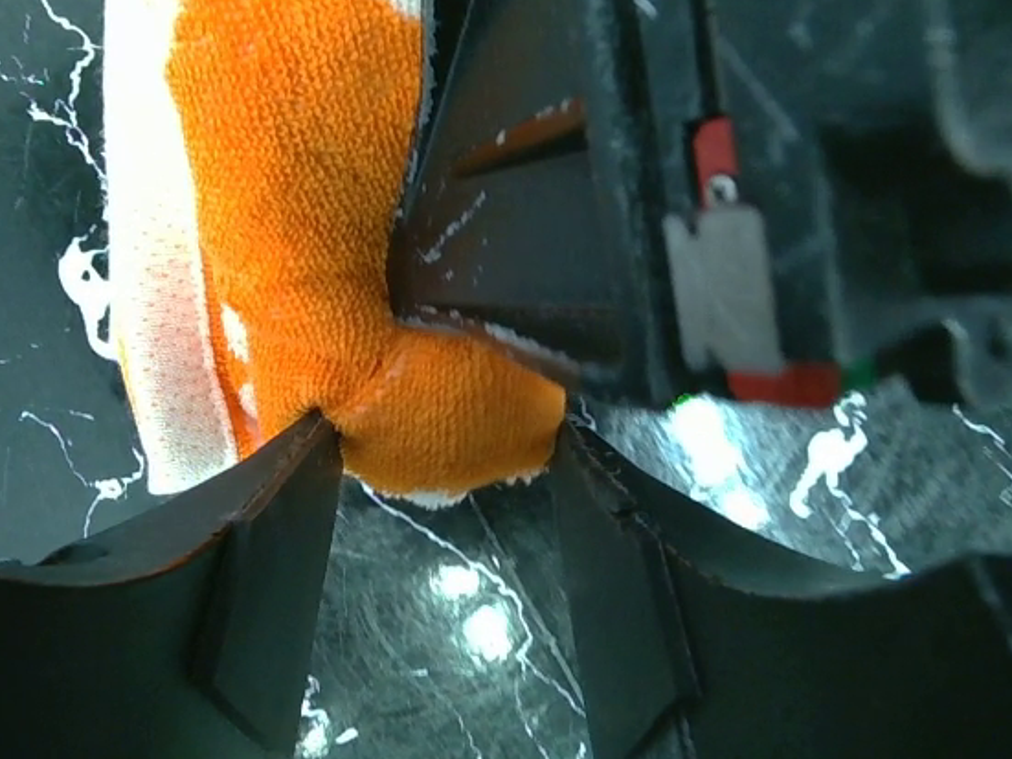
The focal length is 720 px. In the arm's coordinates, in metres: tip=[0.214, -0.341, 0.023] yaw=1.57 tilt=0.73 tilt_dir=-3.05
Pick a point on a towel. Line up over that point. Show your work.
Towel: at (261, 56)
Spot straight below the gripper: (441, 436)
Error right in the image ~ -0.023 m
Error up in the image ~ 0.065 m
Image right, in the arm's axes = (cos(yaw), sin(yaw)) = (cos(1.57), sin(1.57)) = (0.001, 1.000)
Image up, in the arm's axes = (-sin(yaw), cos(yaw)) = (-1.000, 0.001)
Move = error right * image right + error up * image up = -0.023 * (0.001, 1.000) + 0.065 * (-1.000, 0.001) = (-0.065, -0.023) m
New position = tip + move = (0.214, -0.341) + (-0.065, -0.023) = (0.149, -0.364) m
Length of the move = sqrt((-0.065)**2 + (-0.023)**2) = 0.069 m
Lined up to begin with (within 0.02 m)? 0.069 >= 0.02, so no
